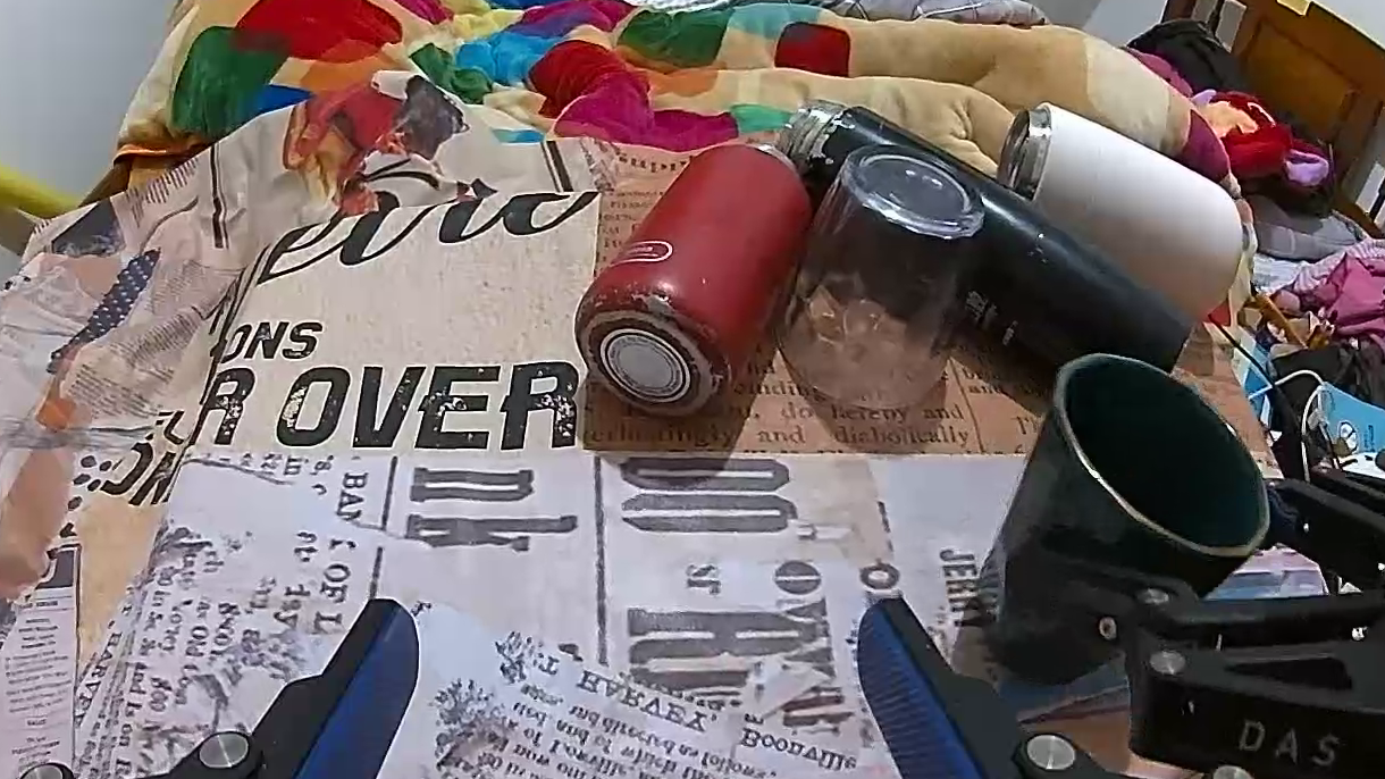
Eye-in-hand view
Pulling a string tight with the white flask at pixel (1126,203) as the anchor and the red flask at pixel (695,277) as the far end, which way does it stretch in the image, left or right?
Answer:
left
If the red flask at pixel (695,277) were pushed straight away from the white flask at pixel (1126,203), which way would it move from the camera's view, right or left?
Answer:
left
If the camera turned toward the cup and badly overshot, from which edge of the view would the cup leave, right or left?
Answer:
left
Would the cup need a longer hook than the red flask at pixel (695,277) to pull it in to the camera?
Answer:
no
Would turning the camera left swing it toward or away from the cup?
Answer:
away from
